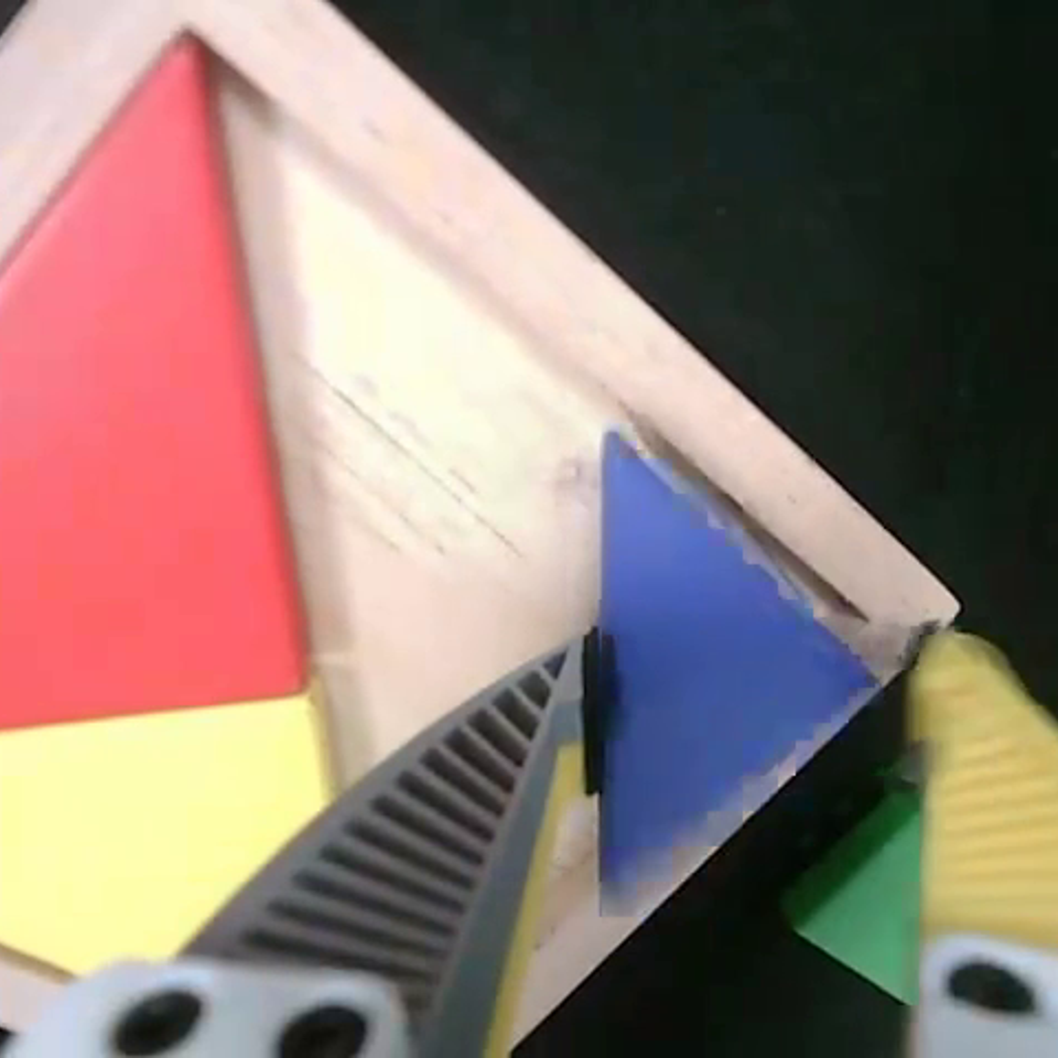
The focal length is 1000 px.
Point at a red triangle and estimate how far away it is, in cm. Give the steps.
Location: (131, 571)
Opposite edges: (76, 172), (139, 711)
Size in pixels = √((139 − 76)² + (711 − 172)²) = 543 px
Real size ≈ 5.8 cm
Depth = focal length × real size ÷ size in pixels = 1000 × 5.8 ÷ 543 = 10.7 cm
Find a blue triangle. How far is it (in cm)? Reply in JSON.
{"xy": [728, 671], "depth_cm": 11.9}
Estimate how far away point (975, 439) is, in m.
0.137
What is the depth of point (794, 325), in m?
0.125
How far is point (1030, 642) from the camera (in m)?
0.152
